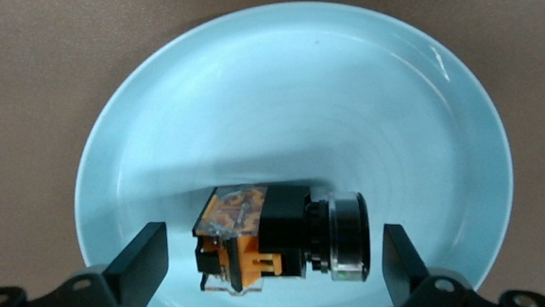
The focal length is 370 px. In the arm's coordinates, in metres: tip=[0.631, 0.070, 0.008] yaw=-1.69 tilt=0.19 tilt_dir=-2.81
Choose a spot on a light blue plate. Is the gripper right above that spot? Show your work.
Light blue plate: pixel (327, 95)
Spot straight below the gripper: (274, 243)
Error right in the image: about 0.024 m
Error up in the image: about 0.066 m
Image right, in the arm's axes = (cos(yaw), sin(yaw)) = (cos(-1.69), sin(-1.69)) = (-0.119, -0.993)
Image up, in the arm's axes = (-sin(yaw), cos(yaw)) = (0.993, -0.119)
Move = error right * image right + error up * image up = 0.024 * (-0.119, -0.993) + 0.066 * (0.993, -0.119) = (0.063, -0.032) m
New position = tip + move = (0.631, 0.070) + (0.063, -0.032) = (0.694, 0.038) m
Length of the move = sqrt(0.063^2 + (-0.032)^2) = 0.071 m
Lined up (within 0.02 m)? 0.071 >= 0.02, so no
